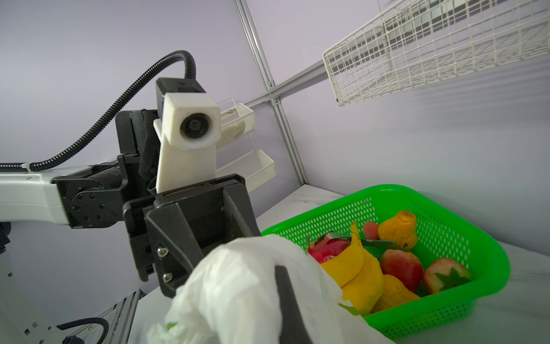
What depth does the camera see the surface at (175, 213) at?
13.3cm

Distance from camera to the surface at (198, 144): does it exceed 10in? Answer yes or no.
no

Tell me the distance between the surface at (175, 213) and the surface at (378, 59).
42.1cm

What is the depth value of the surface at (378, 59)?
36.8cm

